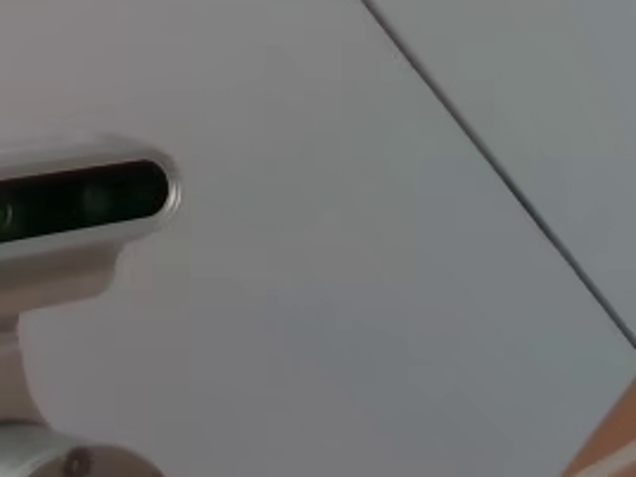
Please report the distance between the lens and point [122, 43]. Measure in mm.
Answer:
Approximately 795 millimetres.
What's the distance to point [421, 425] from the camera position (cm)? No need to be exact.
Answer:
That's 89 centimetres.
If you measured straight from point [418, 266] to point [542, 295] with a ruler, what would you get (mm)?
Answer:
84 millimetres
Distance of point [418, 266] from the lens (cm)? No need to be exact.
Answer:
Looks like 87 centimetres.
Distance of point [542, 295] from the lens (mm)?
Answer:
I'd estimate 891 millimetres.
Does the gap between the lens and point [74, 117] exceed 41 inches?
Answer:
No.
